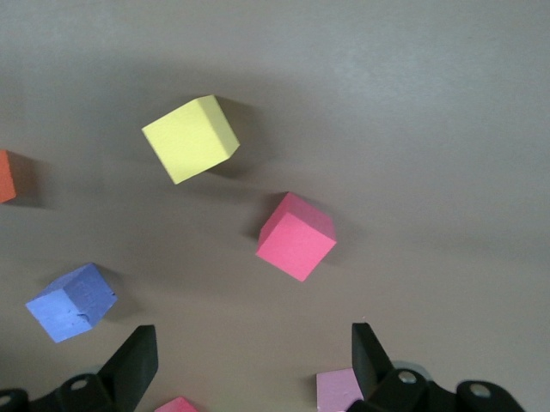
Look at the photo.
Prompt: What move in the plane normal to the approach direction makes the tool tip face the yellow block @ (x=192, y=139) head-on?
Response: 0.064m left, 0.104m up

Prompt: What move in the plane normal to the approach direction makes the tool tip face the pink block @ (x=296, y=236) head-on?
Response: 0.032m right, 0.011m up

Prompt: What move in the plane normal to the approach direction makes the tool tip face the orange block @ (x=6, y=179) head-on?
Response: 0.304m left, 0.066m up

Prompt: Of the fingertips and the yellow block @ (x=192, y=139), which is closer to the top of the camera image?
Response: the yellow block @ (x=192, y=139)

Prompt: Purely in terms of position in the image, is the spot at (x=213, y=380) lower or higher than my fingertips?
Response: lower

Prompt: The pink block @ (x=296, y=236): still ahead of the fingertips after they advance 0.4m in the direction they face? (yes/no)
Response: no

